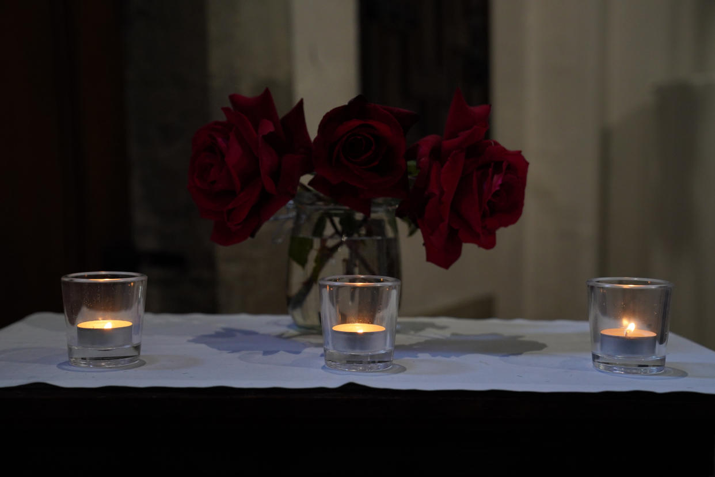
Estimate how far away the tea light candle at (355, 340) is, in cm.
62.7
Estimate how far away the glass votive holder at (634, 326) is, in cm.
63.8
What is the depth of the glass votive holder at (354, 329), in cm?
62.7
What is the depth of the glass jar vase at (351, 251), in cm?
83.9
